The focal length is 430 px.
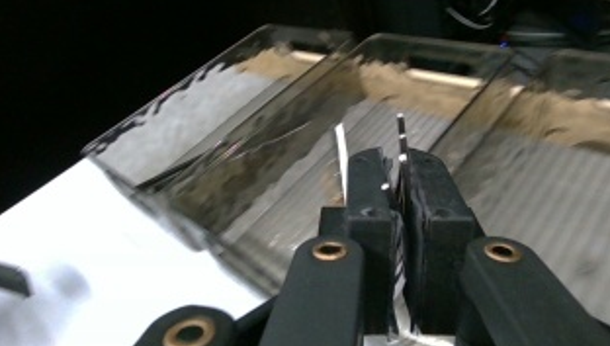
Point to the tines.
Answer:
(401, 137)

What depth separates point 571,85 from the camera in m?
0.312

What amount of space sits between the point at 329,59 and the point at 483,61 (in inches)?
5.93

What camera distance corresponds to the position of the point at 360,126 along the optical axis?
17.58 inches

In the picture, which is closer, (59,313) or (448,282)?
(448,282)

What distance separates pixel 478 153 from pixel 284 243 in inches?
6.94

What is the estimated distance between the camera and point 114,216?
481 mm

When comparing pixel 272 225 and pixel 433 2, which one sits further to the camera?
pixel 433 2

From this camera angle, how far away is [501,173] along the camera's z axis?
306 mm

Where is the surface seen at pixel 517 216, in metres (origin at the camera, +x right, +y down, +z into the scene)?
(0.156, 0.032, 0.300)

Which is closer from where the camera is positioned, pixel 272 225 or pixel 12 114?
pixel 272 225

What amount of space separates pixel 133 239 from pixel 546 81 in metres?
0.403

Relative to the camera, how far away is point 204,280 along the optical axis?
367mm

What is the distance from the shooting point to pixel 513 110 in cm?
28.8

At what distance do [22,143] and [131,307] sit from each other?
0.860 meters

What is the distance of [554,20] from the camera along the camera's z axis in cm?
143.1

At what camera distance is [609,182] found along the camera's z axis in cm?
29.3

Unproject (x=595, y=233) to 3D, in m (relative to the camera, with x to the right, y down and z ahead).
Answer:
(0.195, 0.041, 0.269)
